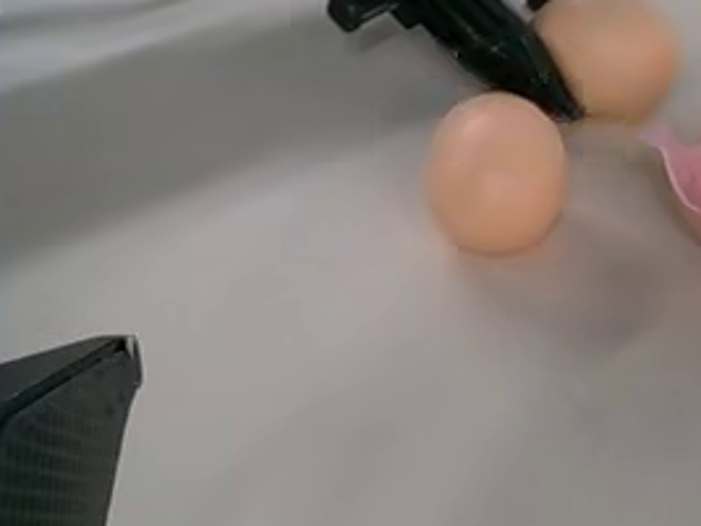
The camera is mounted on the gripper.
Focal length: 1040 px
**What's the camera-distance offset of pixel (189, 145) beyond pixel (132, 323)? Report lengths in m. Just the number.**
0.066

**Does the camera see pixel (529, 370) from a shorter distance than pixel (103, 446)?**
No.

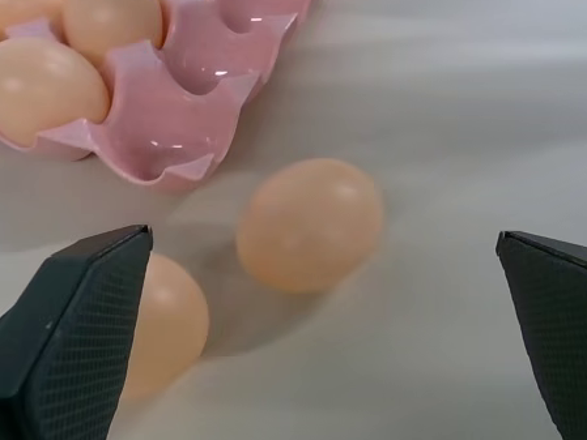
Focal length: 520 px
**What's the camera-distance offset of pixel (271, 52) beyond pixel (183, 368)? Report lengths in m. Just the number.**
0.075

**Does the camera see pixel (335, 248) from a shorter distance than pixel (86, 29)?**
Yes.

